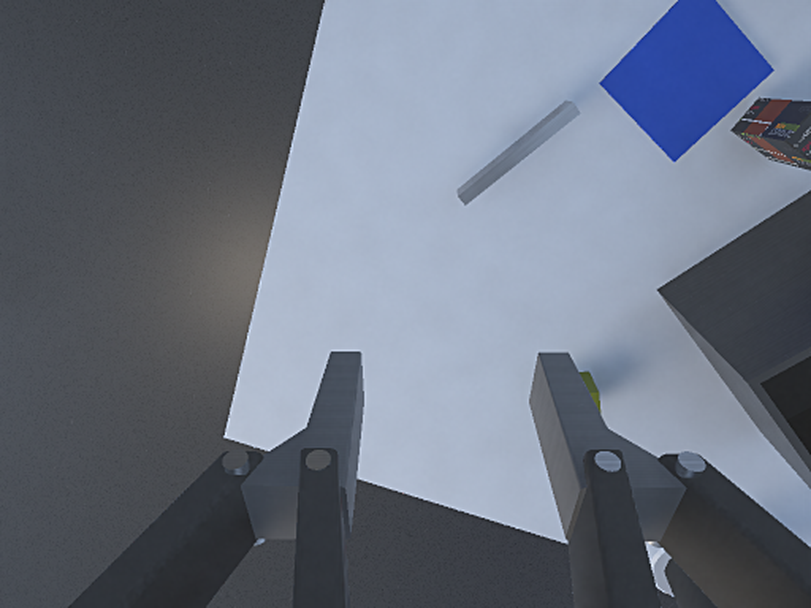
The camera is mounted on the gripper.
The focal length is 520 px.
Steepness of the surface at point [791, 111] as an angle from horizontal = 90 degrees
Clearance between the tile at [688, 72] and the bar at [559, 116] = 24mm
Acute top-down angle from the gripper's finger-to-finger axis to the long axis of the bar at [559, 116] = 41 degrees
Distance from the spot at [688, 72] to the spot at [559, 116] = 96mm
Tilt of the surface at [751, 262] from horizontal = 90 degrees
